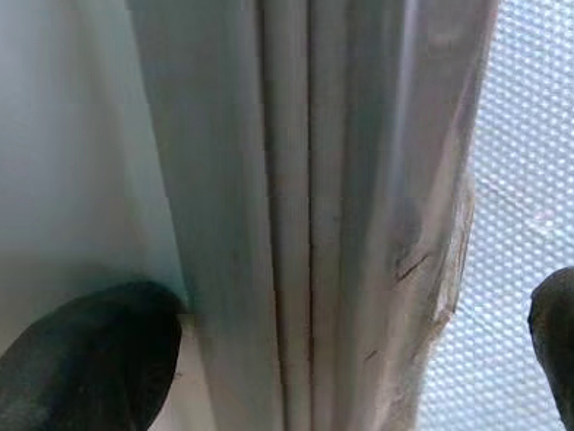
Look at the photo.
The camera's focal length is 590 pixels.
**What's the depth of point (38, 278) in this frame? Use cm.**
Maybe 8 cm.

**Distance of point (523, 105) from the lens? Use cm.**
I'd say 36 cm.

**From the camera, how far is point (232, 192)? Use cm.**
Roughly 7 cm.

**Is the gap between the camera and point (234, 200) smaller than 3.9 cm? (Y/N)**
N

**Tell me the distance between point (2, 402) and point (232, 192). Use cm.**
3 cm or so.

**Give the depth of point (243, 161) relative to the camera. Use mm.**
Looks like 63 mm.

